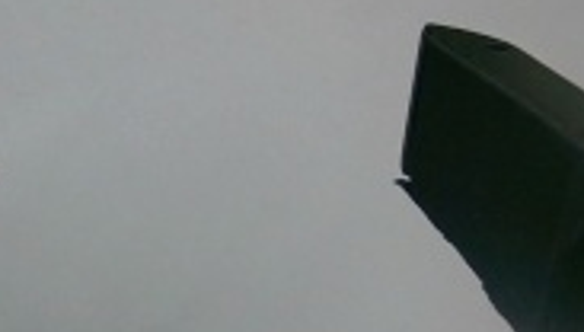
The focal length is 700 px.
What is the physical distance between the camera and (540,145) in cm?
8.7

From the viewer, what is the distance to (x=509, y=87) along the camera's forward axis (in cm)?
9.2

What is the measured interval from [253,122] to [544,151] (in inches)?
6.78

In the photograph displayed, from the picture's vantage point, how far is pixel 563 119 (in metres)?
0.09

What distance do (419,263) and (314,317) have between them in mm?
44

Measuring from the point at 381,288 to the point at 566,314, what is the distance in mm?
138

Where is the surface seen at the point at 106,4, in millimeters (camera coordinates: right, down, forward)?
(-75, -65, 269)

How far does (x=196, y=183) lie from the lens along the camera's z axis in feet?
0.75

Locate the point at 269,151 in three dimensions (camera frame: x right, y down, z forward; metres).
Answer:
(-0.009, -0.005, 0.247)

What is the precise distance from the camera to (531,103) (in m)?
0.09

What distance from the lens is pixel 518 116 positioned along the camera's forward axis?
90mm

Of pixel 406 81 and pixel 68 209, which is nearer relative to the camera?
pixel 68 209

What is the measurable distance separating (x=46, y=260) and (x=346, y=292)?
9.1 cm

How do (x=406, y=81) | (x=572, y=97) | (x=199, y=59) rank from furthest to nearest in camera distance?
(x=406, y=81), (x=199, y=59), (x=572, y=97)

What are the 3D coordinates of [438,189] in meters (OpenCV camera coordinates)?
(0.020, 0.003, 0.106)

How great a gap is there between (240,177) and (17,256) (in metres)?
0.08

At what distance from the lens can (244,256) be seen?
21.7 centimetres

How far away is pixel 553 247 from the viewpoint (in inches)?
3.44

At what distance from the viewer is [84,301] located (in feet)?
0.63

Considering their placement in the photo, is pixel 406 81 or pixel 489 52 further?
pixel 406 81

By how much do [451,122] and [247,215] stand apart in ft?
0.44

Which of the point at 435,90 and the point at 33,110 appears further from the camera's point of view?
the point at 33,110

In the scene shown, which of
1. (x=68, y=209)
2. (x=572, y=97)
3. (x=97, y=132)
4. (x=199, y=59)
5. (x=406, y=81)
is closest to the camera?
(x=572, y=97)
